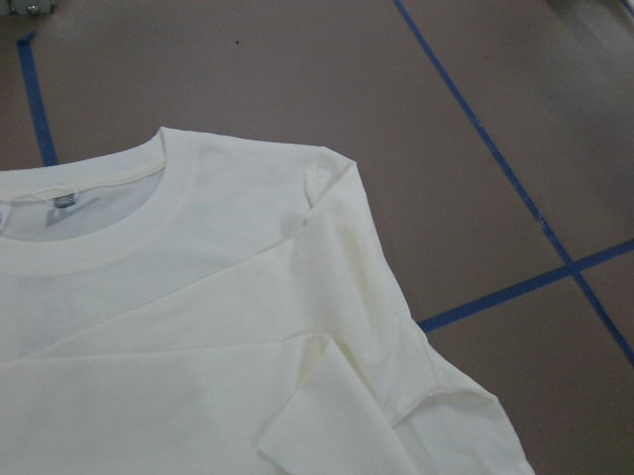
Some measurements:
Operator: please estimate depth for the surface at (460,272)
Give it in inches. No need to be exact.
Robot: approx. 15 in
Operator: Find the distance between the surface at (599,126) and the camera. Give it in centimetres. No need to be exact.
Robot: approx. 53 cm
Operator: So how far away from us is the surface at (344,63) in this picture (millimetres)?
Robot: approx. 479 mm
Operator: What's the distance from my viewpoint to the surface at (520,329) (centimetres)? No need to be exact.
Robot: approx. 38 cm
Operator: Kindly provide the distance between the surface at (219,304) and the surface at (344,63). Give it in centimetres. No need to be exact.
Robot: approx. 29 cm
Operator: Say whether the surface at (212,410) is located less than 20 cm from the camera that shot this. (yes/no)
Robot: no
